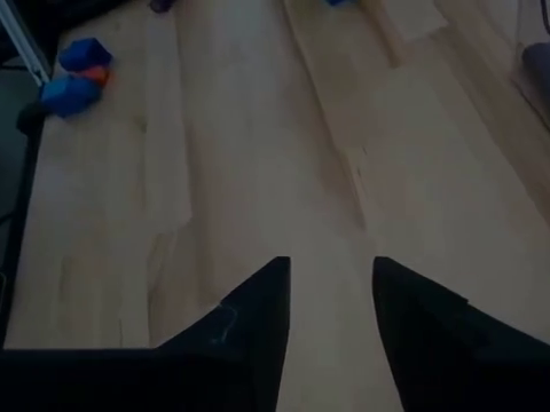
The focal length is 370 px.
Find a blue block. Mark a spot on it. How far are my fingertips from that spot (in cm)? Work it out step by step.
Where the fingertips would meet: at (336, 272), depth ≈ 10.9 cm
Blue block: at (85, 55), depth ≈ 45.8 cm
Forward = object depth − fingertip depth = 45.8 − 10.9 = 34.9 cm
Right of the fingertips ≈ -27.8 cm
Down from the fingertips ≈ -21.0 cm
Straight-line distance = √(forward² + right² + down²) = √(34.9² + (-27.8)² + (-21.0)²) = 49.3 cm
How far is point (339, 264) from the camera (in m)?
0.267
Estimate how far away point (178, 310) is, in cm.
28.9
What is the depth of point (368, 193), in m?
0.285
